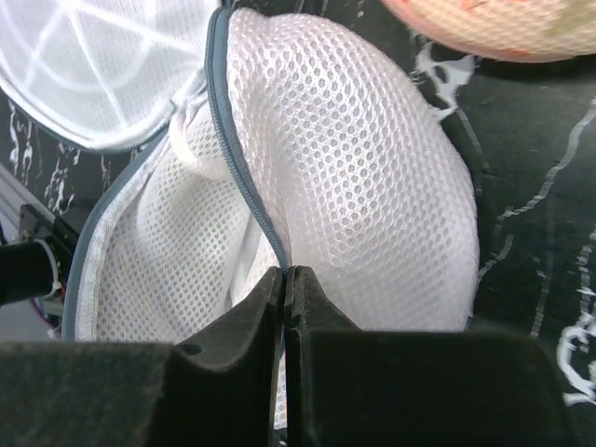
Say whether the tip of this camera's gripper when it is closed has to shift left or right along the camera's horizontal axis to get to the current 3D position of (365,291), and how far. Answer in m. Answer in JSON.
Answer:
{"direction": "right", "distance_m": 0.031}

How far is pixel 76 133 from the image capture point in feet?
0.80

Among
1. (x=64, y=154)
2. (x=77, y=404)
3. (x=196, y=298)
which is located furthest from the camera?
(x=64, y=154)

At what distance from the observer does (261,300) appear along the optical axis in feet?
0.35

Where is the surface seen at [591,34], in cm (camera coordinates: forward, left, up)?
(12.1, -9.0, 5.8)

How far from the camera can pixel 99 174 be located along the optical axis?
386 millimetres

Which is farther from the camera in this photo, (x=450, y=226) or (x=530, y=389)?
(x=450, y=226)

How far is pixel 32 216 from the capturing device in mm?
486

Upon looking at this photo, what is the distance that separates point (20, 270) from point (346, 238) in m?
0.40

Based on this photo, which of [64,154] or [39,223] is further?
[39,223]

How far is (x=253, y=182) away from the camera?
0.14 m

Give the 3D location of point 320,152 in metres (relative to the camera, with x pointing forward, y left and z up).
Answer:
(0.154, -0.009, 0.027)

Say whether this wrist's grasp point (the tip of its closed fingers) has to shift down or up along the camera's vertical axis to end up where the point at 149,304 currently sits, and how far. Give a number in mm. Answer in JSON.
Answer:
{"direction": "down", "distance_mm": 20}

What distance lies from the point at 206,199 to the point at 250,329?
0.11m

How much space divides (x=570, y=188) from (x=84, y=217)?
41.6cm

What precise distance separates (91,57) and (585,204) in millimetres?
247

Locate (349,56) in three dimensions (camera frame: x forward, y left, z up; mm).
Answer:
(153, -20, 64)

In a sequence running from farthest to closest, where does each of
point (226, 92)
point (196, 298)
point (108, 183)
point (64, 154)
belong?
1. point (64, 154)
2. point (108, 183)
3. point (196, 298)
4. point (226, 92)

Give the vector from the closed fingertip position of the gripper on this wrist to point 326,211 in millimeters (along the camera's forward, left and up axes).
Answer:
(6, -15, 23)

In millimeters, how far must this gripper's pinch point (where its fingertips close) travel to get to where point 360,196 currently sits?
41

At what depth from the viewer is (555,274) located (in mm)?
167

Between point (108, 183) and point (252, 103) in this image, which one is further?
point (108, 183)

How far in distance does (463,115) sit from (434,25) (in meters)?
0.05

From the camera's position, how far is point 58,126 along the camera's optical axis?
245 mm

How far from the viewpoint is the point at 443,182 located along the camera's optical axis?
161 mm

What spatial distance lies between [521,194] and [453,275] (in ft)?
0.16

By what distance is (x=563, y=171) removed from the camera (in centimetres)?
16.1
